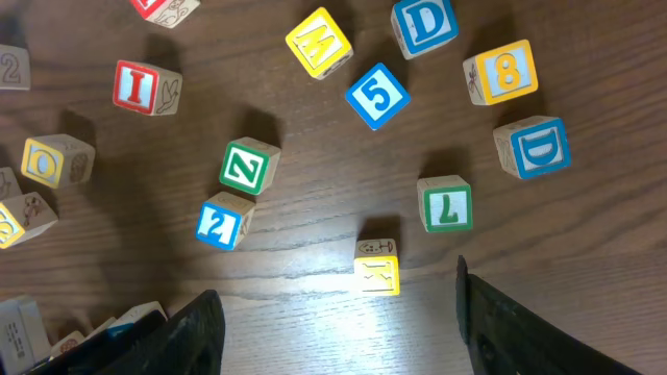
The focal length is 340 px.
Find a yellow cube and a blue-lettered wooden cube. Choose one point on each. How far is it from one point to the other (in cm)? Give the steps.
Yellow cube: pixel (376, 256), depth ≈ 23.0 cm
Blue-lettered wooden cube: pixel (378, 97), depth ≈ 20.4 cm
Offset in the image plane ≈ 10.2 cm
Depth offset = 23.0 - 20.4 = 2.6 cm
Straight-line distance = sqrt(offset in the image plane^2 + depth offset^2) = sqrt(10.2^2 + 2.6^2) = 10.5 cm
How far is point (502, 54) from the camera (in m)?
0.19
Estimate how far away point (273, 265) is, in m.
0.28
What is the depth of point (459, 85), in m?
0.23
